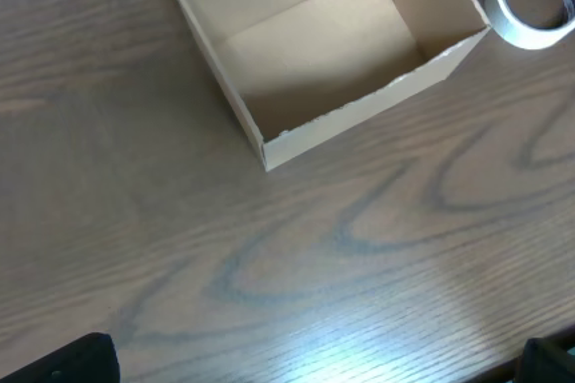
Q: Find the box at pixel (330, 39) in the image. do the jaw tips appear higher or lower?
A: Lower.
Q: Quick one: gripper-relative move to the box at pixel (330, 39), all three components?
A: Right 0.015 m, then up 0.034 m, then forward 0.366 m.
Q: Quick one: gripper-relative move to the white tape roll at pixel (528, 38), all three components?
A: Right 0.201 m, then up 0.037 m, then forward 0.361 m.
